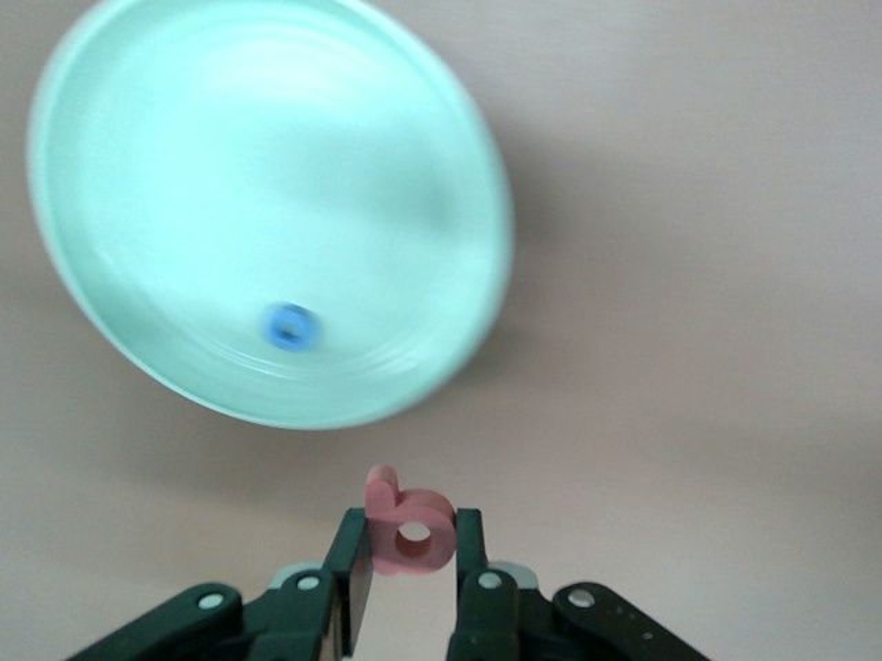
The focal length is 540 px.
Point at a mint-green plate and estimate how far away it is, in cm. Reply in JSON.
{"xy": [270, 189], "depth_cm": 23.9}
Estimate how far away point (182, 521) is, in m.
0.34
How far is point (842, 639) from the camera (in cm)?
38.9
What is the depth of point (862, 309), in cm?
26.5
